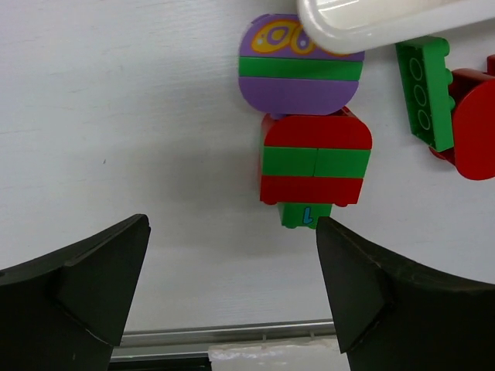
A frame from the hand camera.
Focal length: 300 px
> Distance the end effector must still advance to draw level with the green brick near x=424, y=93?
68 mm
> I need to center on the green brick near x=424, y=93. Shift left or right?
right
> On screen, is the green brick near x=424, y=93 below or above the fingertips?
above
